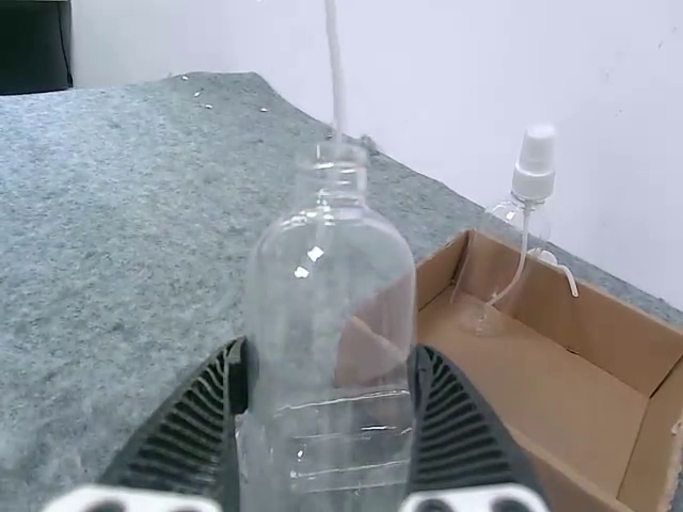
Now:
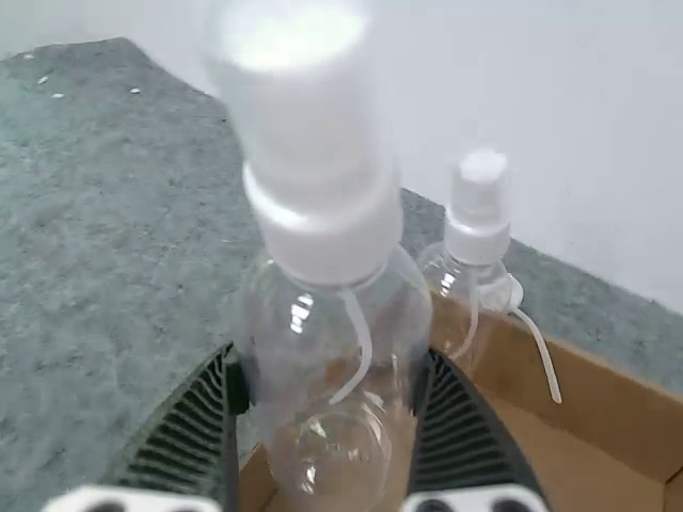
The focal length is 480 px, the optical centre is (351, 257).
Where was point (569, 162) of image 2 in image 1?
[600, 182]
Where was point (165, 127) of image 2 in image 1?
[288, 136]
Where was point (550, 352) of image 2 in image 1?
[577, 288]
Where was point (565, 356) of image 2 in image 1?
[584, 289]
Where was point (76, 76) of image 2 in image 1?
[220, 95]
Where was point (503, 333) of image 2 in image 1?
[541, 273]
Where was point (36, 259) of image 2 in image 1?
[207, 201]
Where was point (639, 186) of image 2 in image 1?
[653, 202]
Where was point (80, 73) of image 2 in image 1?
[223, 93]
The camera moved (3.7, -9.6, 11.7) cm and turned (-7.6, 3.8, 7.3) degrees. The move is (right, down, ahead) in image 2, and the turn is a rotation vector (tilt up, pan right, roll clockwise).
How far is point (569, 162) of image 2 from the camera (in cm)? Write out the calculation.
Same point in image 1: (600, 182)
Lens distortion: small
Corrected for the turn = (600, 182) rotated by (7.6, -3.8, -7.3) degrees = (553, 89)
Parallax in y = 89 - 162 = -73 px
Pixels from centre = 89 - 257 = -168 px
Depth = (focal length * move down - pixels from centre * move ahead) / parallax = (480 * (-9.6) - (-168) * 11.7) / (-73) = (-4608 - (-1965.6)) / (-73) = -2642.4 / (-73) = 36.2 cm
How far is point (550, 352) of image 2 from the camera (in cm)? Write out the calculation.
Same point in image 1: (577, 288)
Lens distortion: small
Corrected for the turn = (577, 288) rotated by (7.6, -3.8, -7.3) degrees = (538, 198)
Parallax in y = 198 - 352 = -154 px
Pixels from centre = 198 - 257 = -59 px
Depth = (focal length * move down - pixels from centre * move ahead) / parallax = (480 * (-9.6) - (-59) * 11.7) / (-154) = (-4608 - (-690.3)) / (-154) = -3917.7 / (-154) = 25.4 cm
